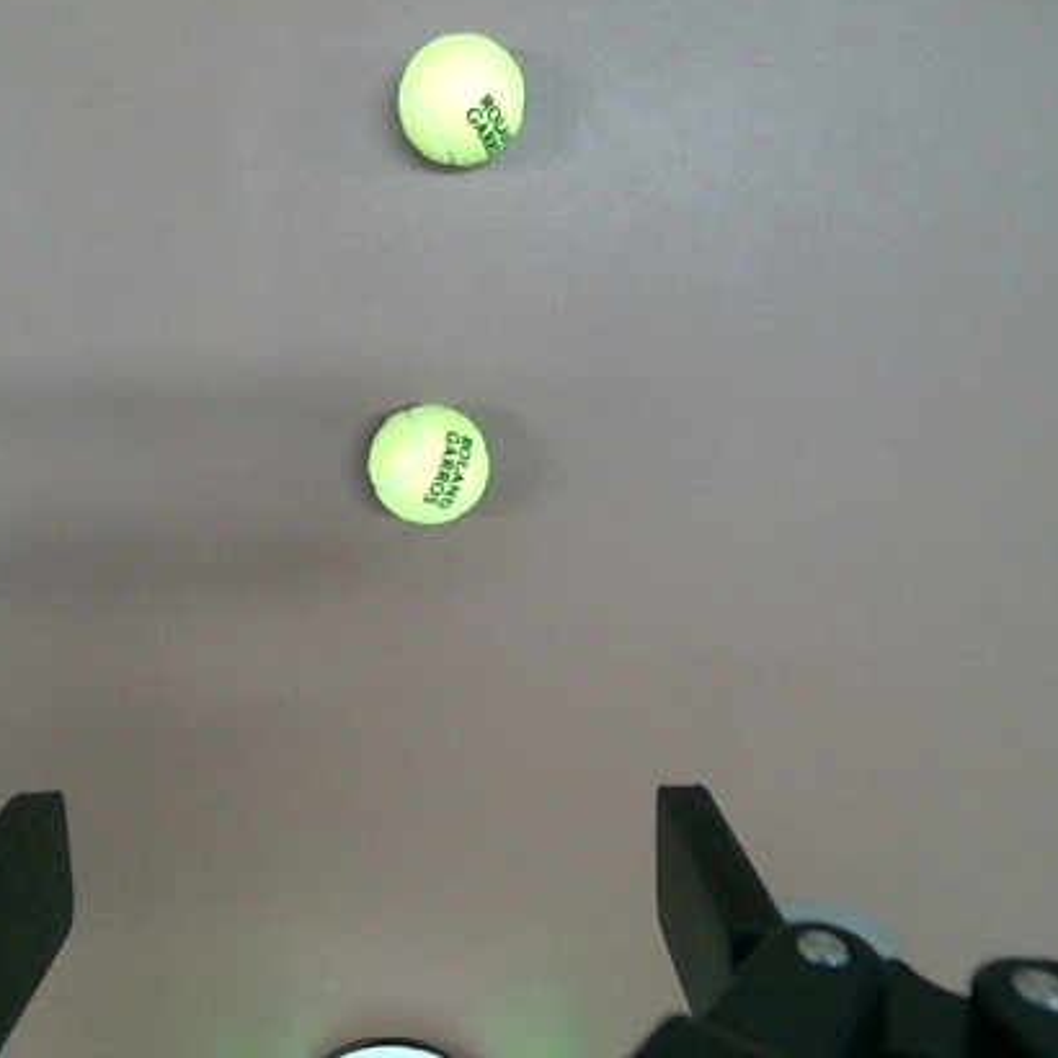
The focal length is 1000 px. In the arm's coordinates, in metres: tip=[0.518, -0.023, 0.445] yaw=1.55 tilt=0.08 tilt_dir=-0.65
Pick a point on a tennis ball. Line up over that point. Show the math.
Tennis ball: pixel (460, 83)
Going straight down, the gripper lands at: (438, 417)
Offset right in the image ≈ 0.014 m
Offset up in the image ≈ 0.177 m
Image right, in the arm's axes = (cos(yaw), sin(yaw)) = (cos(1.55), sin(1.55)) = (0.021, 1.000)
Image up, in the arm's axes = (-sin(yaw), cos(yaw)) = (-1.000, 0.021)
Move = offset right × image right + offset up × image up = 0.014 × (0.021, 1.000) + 0.177 × (-1.000, 0.021) = (-0.177, 0.018) m
Goal = tip + move = (0.518, -0.023) + (-0.177, 0.018) = (0.341, -0.005) m
Distance to move = √((-0.177)² + 0.018²) = 0.178 m
Lined up before moving (within 0.02 m)? 0.178 ≥ 0.02, so no
